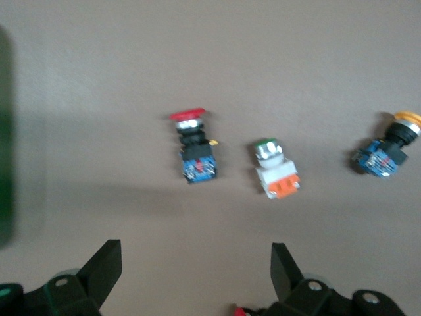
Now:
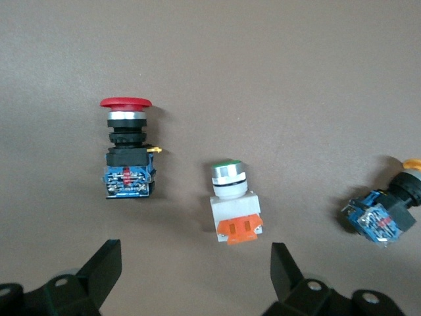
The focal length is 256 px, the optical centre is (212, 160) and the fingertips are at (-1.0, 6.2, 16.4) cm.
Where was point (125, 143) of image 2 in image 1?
[192, 142]
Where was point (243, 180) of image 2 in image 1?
[280, 152]
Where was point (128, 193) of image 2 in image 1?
[202, 177]
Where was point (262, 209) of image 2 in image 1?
[297, 170]
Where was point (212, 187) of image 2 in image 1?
[256, 161]
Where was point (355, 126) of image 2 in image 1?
[354, 94]
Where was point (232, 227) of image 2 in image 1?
[278, 186]
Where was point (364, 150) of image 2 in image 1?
[363, 111]
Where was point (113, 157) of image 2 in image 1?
[187, 153]
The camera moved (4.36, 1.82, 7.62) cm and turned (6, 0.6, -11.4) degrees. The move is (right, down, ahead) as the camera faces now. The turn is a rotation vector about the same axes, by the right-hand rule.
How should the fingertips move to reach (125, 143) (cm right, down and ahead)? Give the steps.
Same point in image 1: (192, 142)
Lens distortion: small
Without the rotation = (192, 142) rotated by (-6, -0.6, 11.4) degrees = (191, 165)
Parallax in x = 191 - 125 = 66 px
Pixels from centre = 191 - 212 = -21 px
Depth = (focal length * move right - pixels from centre * move ahead) / parallax = (256 * 4.36 - (-21) * 7.62) / 66 = (1116.16 - (-160.02)) / 66 = 1276.18 / 66 = 19.3 cm
Right of the camera = (x - centre x) * depth / focal length = (125 - 212) * 19.3 / 256 = -6.6 cm
Down from the camera = (y - centre y) * depth / focal length = (143 - 160) * 19.3 / 256 = -1.3 cm
From the fingertips = (right, down, depth) - fingertips = (-6.6, -1.3, 19.3) - (-1.0, 6.2, 16.4) = (-5.6, -7.5, 2.9) cm
Between the fingers? no
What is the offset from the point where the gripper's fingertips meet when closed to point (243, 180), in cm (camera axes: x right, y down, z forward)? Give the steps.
Same point in image 1: (280, 152)
Lens distortion: small
Without the rotation = (280, 152) rotated by (-6, -0.6, 11.4) degrees = (275, 192)
Parallax in x = 275 - 243 = 32 px
Pixels from centre = 275 - 212 = 63 px
Depth = (focal length * move right - pixels from centre * move ahead) / parallax = (256 * 4.36 - 63 * 7.62) / 32 = (1116.16 - 480.06) / 32 = 636.1 / 32 = 19.9 cm
Right of the camera = (x - centre x) * depth / focal length = (243 - 212) * 19.9 / 256 = 2.4 cm
Down from the camera = (y - centre y) * depth / focal length = (180 - 160) * 19.9 / 256 = 1.6 cm
From the fingertips = (right, down, depth) - fingertips = (2.4, 1.6, 19.9) - (-1.0, 6.2, 16.4) = (3.4, -4.6, 3.5) cm
Between the fingers? no
